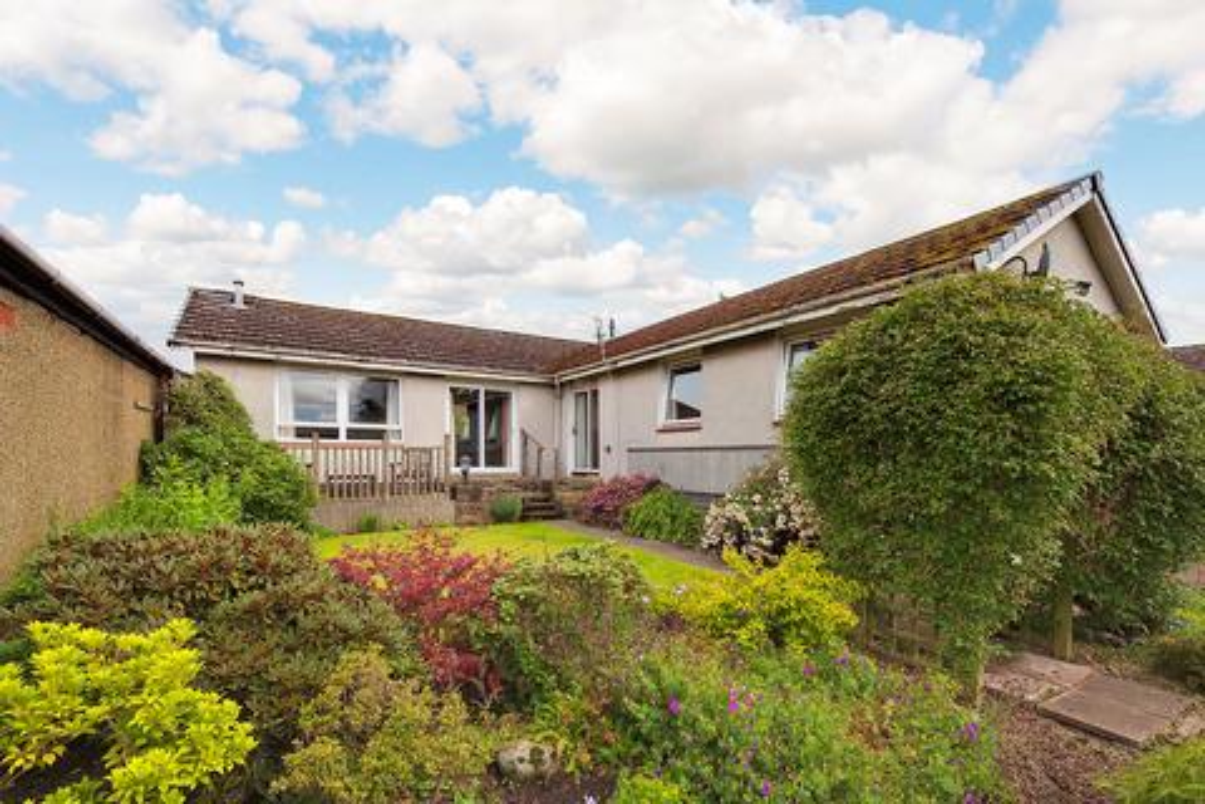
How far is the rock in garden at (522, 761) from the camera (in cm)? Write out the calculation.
Edges: (495, 760), (556, 761)
Physical size ~ 30.7 cm
Size in pixels = sqrt((556 - 495)**2 + (761 - 760)**2) = 61 px
Focal length ~ 600 px
Depth = focal length * physical size / size in pixels = 600 * 30.7 / 61 = 302.0 cm
